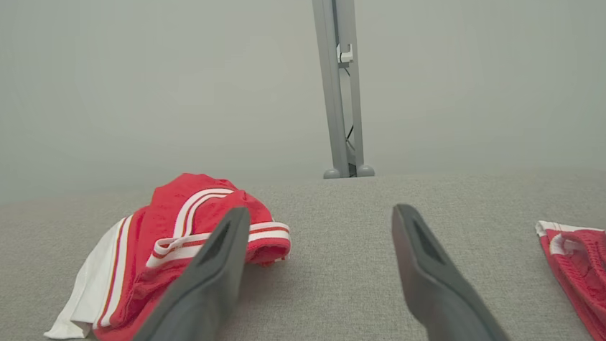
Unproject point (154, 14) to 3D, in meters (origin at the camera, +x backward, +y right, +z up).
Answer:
(-0.699, -0.286, 0.299)

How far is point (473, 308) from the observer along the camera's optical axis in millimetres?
69

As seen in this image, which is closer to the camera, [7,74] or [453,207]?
[453,207]

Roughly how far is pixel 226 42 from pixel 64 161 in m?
0.504

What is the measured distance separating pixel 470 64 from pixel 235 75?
1.507 ft

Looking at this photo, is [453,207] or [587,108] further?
[587,108]

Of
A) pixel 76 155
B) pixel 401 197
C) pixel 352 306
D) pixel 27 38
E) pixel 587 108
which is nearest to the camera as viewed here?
pixel 352 306

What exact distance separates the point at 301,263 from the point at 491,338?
0.934 feet

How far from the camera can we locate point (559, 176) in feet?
1.409

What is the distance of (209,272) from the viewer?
0.266ft

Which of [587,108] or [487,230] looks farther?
[587,108]

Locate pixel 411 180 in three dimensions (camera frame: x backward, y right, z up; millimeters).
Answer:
(-469, 145, -13)

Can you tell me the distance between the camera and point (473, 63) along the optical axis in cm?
65.9

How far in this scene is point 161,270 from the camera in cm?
24.1

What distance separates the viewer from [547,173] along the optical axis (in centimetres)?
44.1

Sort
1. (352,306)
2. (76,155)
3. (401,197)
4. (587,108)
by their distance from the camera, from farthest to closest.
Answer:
(76,155)
(587,108)
(401,197)
(352,306)

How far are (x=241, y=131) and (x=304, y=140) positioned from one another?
139 mm

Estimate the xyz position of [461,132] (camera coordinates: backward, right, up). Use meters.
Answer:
(-0.720, 0.326, 0.079)

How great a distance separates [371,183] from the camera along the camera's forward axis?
47.8 centimetres

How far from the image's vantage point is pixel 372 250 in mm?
341

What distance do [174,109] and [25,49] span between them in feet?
1.061

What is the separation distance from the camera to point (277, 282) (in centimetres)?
32.0

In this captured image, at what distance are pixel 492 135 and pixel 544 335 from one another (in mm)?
556
